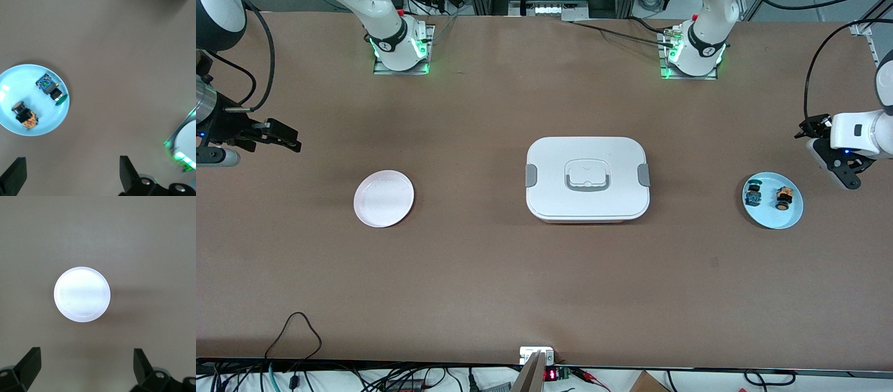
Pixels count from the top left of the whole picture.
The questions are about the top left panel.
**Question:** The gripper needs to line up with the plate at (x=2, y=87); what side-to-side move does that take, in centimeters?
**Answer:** left 18.4

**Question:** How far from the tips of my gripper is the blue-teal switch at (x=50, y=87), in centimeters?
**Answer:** 23.5

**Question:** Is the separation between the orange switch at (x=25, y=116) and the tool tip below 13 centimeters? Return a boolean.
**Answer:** False

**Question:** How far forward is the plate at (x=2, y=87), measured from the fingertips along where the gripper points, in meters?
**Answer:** 0.218

